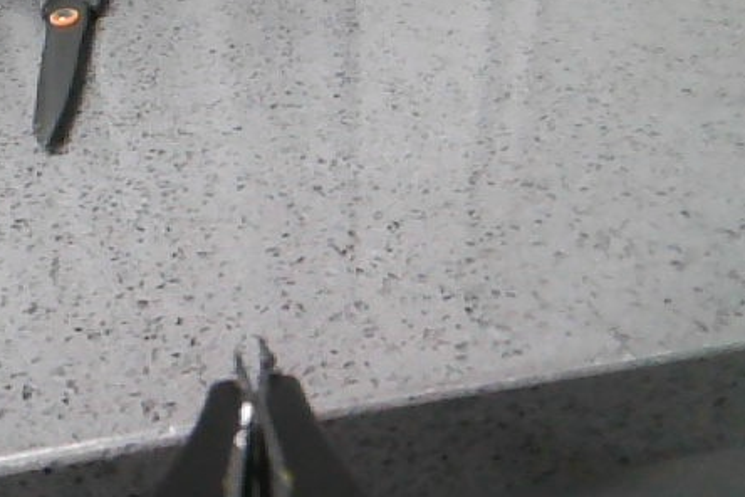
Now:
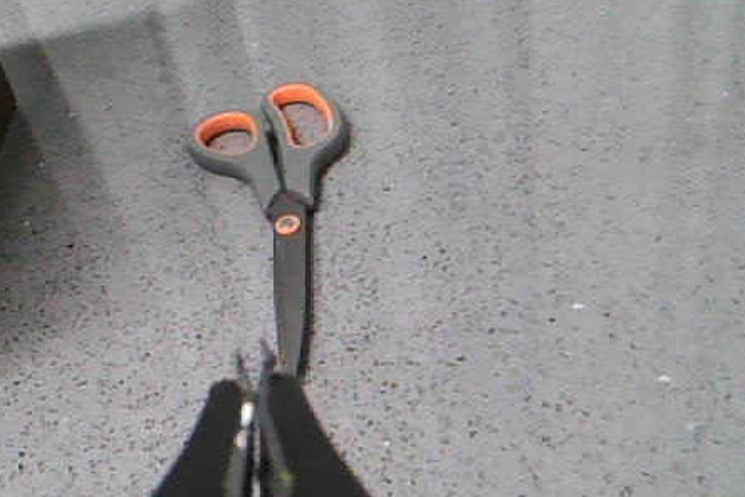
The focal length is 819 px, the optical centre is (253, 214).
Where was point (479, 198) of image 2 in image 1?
[276, 6]
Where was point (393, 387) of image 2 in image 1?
[161, 153]
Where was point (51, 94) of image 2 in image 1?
out of view
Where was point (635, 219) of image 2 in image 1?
[429, 19]
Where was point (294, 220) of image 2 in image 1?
[72, 13]
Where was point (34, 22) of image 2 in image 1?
out of view
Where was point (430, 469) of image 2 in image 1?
[188, 217]
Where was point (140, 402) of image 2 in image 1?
out of view
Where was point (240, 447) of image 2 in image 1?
on the gripper
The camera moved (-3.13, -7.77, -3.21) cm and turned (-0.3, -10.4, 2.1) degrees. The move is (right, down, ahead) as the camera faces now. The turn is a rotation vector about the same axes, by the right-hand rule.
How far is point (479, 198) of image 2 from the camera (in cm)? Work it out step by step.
Match in image 1: (276, 6)
Lens distortion: small
Corrected for the turn = (276, 6) rotated by (0.3, 10.4, -2.1) degrees = (419, -7)
Parallax in y = -7 − 198 = -205 px
Pixels from centre = -7 − 214 = -221 px
Depth = (focal length × move down − pixels from centre × move ahead) / parallax = (819 × (-7.77) − (-221) × (-3.21)) / (-205) = (-6363.63 − 709.41) / (-205) = -7073.04 / (-205) = 34.5 cm
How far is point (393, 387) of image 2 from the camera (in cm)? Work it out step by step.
Match in image 1: (161, 153)
Lens distortion: small
Corrected for the turn = (161, 153) rotated by (0.3, 10.4, -2.1) degrees = (308, 150)
Parallax in y = 150 − 387 = -237 px
Pixels from centre = 150 − 214 = -64 px
Depth = (focal length × move down − pixels from centre × move ahead) / parallax = (819 × (-7.77) − (-64) × (-3.21)) / (-237) = (-6363.63 − 205.44) / (-237) = -6569.07 / (-237) = 27.7 cm
